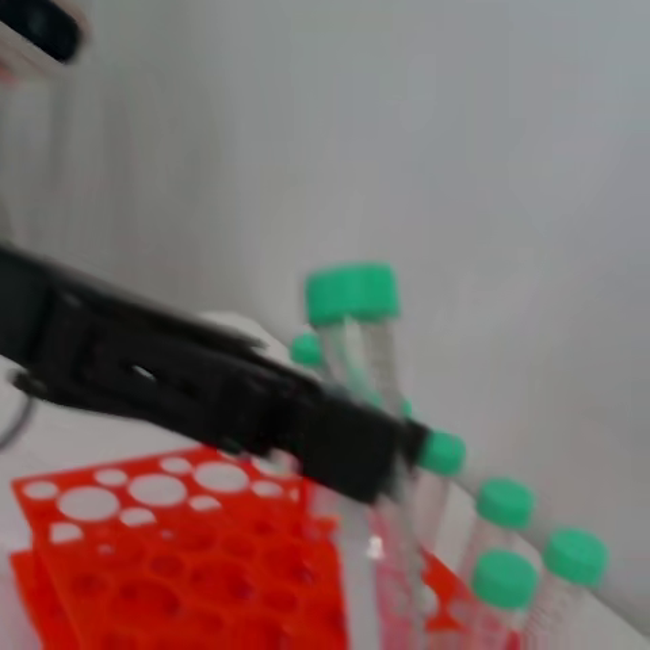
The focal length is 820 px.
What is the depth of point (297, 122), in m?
0.671
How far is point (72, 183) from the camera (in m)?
1.132
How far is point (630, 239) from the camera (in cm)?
42.8
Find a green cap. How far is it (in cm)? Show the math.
Location: (576, 554)
Opposite edges: (568, 581), (584, 531)
Apparent size = sqrt((584 - 568)**2 + (581 - 531)**2) = 52 px
Actual size ~ 2.0 cm
Distance from the camera = focal length * actual size / apparent size = 820 * 2.0 / 52 = 31.5 cm
